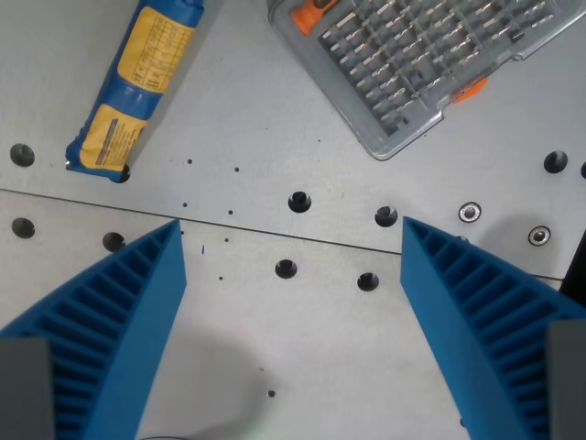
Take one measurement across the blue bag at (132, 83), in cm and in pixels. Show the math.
Actual size ≈ 3.8 cm
Endpoints: (108, 72), (161, 96)
Size in pixels = √((161 - 108)² + (96 - 72)²) = 58 px
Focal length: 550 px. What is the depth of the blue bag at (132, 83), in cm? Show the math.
Distance = focal length · actual size / size in pixels = 550 · 3.8 / 58 = 36.0 cm
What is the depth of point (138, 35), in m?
0.36
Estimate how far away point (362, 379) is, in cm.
51.5
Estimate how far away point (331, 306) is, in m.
0.48
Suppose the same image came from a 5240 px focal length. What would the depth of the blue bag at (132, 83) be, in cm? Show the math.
Distance = focal length · actual size / size in pixels = 5240 · 3.8 / 58 = 343.3 cm
